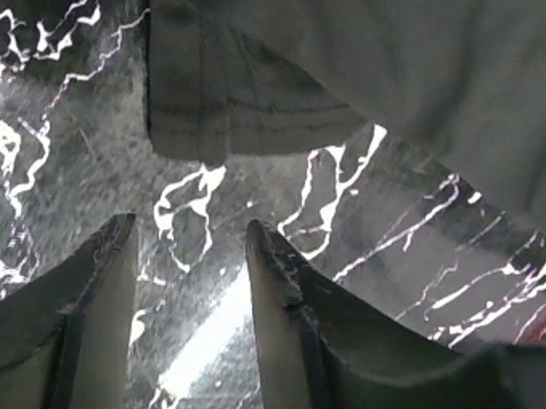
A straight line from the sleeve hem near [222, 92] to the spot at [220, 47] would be 14mm long.
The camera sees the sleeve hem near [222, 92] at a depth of 170mm.
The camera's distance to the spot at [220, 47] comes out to 159mm.
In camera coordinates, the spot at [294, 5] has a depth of 153mm.
